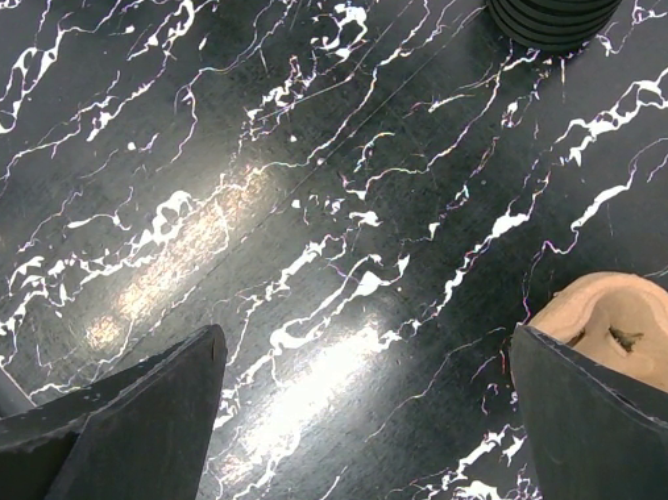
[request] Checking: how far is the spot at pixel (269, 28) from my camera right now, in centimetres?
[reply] 40.0 cm
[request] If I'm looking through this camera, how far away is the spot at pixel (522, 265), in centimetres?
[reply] 36.5 cm
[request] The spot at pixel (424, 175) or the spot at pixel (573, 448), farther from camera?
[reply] The spot at pixel (424, 175)
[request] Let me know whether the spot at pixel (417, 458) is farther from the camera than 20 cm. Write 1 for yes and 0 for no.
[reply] 1
